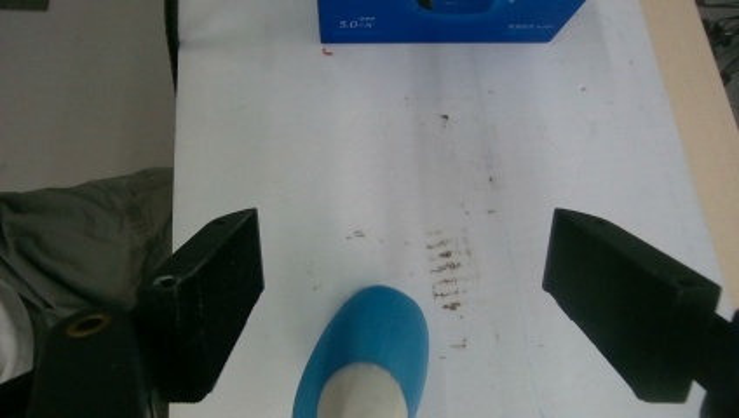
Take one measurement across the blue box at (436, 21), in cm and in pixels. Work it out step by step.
Real size ≈ 24.1 cm
Endpoints: (319, 21), (565, 21)
Apparent size = 565 - 319 = 246 px
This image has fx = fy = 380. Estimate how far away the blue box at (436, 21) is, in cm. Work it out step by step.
Distance from the camera = focal length · real size / apparent size = 380 · 24.1 / 246 = 37.2 cm
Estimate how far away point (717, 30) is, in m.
1.234
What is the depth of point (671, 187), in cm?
37.4
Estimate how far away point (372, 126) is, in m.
0.364
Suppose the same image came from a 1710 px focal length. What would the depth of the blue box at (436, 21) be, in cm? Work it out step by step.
Distance from the camera = focal length · real size / apparent size = 1710 · 24.1 / 246 = 167.5 cm
